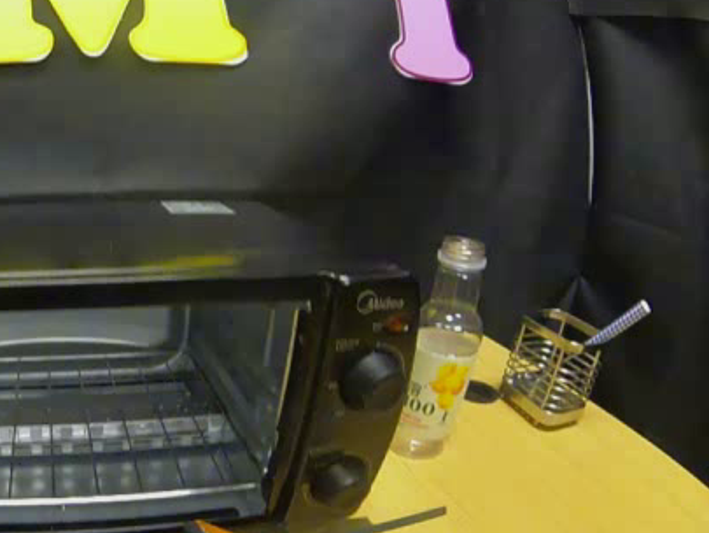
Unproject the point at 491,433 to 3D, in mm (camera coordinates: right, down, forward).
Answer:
(144, 165, 506)

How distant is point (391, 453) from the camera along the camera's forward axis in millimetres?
445

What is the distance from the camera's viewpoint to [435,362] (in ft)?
1.377

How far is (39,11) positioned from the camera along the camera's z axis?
48.3 centimetres

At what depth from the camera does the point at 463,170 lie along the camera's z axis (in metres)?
0.818

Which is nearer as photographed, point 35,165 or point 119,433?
point 119,433

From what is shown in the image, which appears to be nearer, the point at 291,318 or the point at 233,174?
the point at 291,318

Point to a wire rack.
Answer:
(46, 447)

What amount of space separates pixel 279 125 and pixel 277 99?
0.036 m

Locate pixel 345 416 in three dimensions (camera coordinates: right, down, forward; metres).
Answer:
(-0.001, 0.085, 0.284)

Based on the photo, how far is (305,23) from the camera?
2.125 feet

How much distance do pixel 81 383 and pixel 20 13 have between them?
0.451 meters

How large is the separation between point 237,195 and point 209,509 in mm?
428

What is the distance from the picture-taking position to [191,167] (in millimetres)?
593

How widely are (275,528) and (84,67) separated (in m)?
0.527

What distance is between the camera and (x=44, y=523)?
0.230 meters

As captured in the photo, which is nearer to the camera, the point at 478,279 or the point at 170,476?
the point at 170,476

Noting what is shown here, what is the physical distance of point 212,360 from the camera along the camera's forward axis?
403 millimetres
